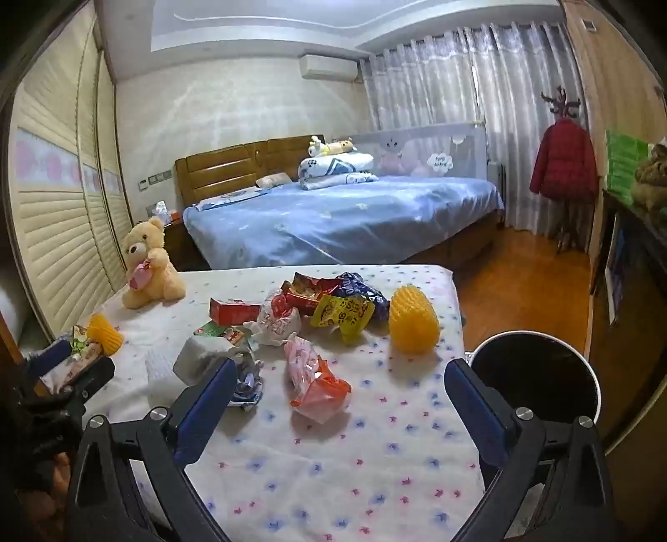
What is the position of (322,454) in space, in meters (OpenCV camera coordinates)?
(-0.014, 0.147, 0.191)

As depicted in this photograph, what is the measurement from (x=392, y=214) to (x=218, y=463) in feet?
2.95

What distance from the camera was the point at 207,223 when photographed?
3.897ft

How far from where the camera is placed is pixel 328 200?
1.07 meters

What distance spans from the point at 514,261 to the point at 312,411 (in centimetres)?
180.8

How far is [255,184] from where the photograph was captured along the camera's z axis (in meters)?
2.44

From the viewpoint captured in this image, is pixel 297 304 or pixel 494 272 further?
pixel 494 272

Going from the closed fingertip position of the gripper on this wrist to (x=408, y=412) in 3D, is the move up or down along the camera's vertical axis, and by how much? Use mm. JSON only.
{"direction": "down", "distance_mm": 84}

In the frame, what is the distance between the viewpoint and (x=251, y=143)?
229.0cm

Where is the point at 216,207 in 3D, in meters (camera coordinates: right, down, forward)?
(-1.018, -0.669, 1.922)

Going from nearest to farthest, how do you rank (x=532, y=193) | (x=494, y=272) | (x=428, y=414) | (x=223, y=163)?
(x=428, y=414)
(x=494, y=272)
(x=532, y=193)
(x=223, y=163)

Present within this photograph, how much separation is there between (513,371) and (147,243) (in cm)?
77.8

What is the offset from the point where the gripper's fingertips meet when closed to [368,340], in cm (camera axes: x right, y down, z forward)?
(3.7, 3.2, 19.4)

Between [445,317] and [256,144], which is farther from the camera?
[256,144]

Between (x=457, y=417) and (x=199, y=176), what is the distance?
266.3 cm

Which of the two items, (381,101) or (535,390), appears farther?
(381,101)

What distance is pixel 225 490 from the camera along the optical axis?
15.6cm

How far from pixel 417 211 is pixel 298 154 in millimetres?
2190

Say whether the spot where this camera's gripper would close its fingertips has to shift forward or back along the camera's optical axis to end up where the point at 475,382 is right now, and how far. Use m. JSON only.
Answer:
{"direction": "back", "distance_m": 0.048}

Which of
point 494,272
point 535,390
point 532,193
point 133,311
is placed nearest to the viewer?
point 535,390

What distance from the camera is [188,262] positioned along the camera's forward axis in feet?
6.73

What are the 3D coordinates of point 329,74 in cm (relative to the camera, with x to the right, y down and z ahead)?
(-10.3, -267.0, 241.5)

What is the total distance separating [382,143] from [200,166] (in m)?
1.79

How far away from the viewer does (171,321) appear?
428 millimetres

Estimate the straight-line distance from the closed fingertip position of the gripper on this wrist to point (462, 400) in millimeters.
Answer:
65

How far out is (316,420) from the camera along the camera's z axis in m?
0.21

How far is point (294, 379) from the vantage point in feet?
0.79
